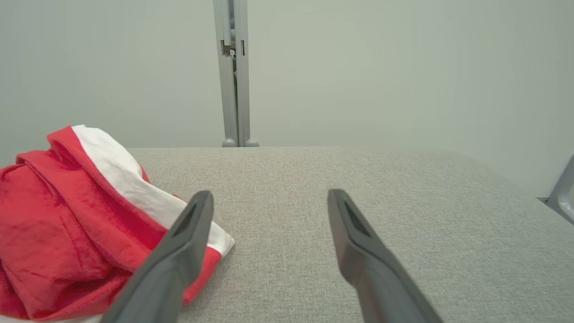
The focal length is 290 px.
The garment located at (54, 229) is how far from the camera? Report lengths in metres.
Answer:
Around 0.174 m
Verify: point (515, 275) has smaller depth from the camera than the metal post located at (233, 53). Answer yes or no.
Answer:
Yes
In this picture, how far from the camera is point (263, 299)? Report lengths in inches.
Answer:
Around 8.8 in
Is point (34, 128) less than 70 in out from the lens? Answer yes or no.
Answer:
Yes
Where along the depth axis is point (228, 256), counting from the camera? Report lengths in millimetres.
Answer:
Around 257 mm
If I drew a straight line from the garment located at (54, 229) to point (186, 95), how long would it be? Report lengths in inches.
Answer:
Around 25.7 in
